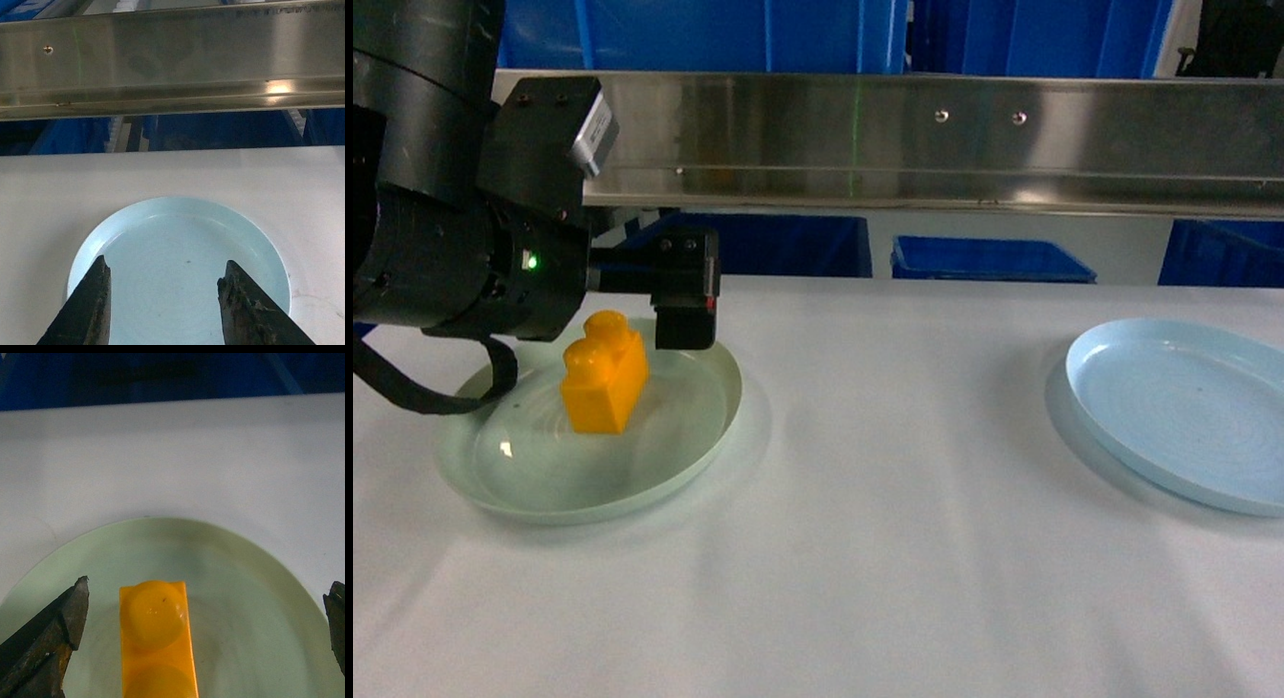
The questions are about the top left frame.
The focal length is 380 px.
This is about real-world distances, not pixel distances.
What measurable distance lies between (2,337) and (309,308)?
259mm

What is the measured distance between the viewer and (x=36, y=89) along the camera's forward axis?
375mm

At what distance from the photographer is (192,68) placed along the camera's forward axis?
363 mm

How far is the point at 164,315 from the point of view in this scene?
0.32 metres

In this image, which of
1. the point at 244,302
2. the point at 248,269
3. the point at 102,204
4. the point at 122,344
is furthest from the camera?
the point at 102,204

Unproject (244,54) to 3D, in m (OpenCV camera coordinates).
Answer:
(0.063, -0.105, 0.356)

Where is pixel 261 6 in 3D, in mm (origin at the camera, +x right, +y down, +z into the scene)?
(72, -137, 328)

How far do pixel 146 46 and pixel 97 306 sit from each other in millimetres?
307

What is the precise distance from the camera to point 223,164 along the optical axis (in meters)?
0.46

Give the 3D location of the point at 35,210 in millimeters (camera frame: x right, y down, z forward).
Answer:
(-153, 42, 410)

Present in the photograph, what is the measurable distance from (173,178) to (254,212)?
0.323 ft

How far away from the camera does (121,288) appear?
337mm

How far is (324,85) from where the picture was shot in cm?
38.0

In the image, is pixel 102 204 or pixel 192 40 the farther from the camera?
pixel 102 204

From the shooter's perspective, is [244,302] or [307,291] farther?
[307,291]

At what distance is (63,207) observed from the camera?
0.41 metres

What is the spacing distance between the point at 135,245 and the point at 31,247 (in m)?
0.11

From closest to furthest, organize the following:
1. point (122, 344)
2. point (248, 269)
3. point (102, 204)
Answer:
point (122, 344) → point (248, 269) → point (102, 204)

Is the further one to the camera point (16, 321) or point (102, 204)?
point (102, 204)

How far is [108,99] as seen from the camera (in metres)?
0.39

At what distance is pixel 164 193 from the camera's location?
42.5cm

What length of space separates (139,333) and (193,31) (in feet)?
0.85

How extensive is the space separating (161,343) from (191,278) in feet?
0.21
